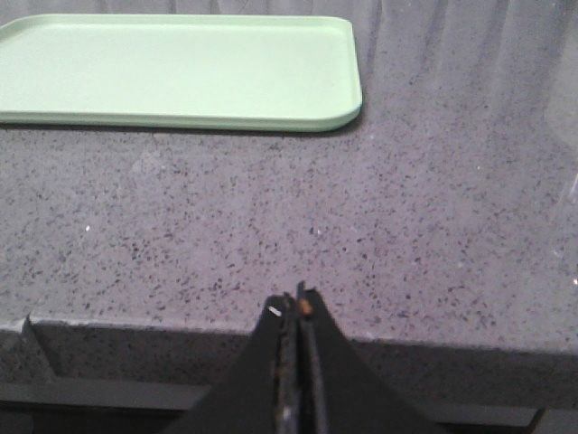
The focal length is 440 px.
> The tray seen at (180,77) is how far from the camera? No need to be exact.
377 mm
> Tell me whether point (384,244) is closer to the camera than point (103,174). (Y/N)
Y
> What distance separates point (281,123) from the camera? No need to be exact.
292 mm
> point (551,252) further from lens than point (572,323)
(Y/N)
Y
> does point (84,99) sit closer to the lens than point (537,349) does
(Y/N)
N
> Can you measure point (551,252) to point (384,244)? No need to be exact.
74 mm
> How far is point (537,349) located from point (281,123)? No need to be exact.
193 mm
